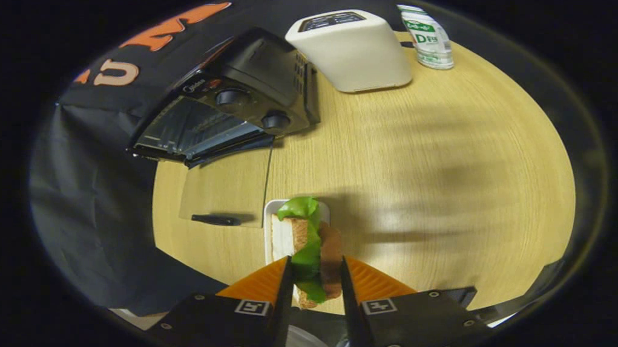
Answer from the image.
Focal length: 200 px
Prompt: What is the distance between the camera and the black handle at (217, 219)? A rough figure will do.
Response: ~318 mm

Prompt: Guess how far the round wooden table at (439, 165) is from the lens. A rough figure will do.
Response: ~200 mm

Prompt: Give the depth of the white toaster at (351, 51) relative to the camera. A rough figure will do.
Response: ~181 mm

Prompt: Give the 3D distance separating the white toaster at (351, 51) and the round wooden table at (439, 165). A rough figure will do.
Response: ~185 mm

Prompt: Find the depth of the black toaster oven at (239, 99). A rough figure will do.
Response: ~181 mm

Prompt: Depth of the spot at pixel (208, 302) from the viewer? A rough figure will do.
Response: ~64 mm

